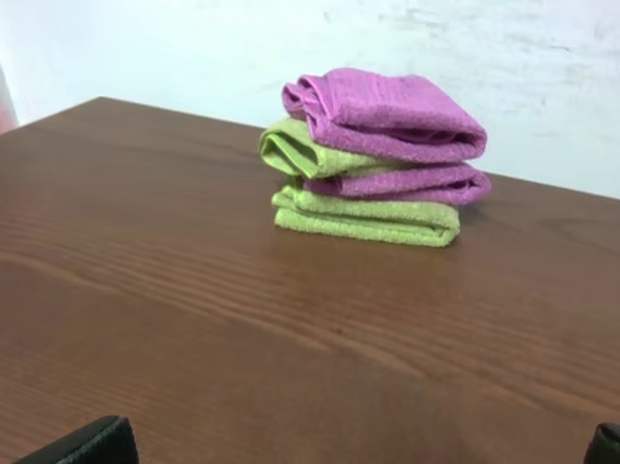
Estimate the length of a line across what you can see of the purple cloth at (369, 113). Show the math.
Physical size ≈ 16.2 cm
Edge pixels: (284, 104), (482, 126)
Apparent size = √((482 - 284)² + (126 - 104)²) = 199 px
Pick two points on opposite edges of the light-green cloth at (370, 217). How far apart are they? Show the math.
Physical size ≈ 16.4 cm
Edge pixels: (272, 201), (458, 232)
Apparent size = √((458 - 272)² + (232 - 201)²) = 189 px
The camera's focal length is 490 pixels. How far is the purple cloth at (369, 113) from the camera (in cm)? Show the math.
Depth = focal length · physical size / apparent size = 490 · 16.2 / 199 = 39.9 cm
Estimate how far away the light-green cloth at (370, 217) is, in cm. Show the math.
Depth = focal length · physical size / apparent size = 490 · 16.4 / 189 = 42.5 cm
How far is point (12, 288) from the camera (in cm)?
34.5
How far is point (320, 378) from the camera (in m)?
0.302
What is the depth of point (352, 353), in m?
0.322
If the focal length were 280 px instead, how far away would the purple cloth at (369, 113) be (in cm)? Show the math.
Depth = focal length · physical size / apparent size = 280 · 16.2 / 199 = 22.8 cm
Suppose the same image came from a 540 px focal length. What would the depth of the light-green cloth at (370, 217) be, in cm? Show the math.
Depth = focal length · physical size / apparent size = 540 · 16.4 / 189 = 46.9 cm
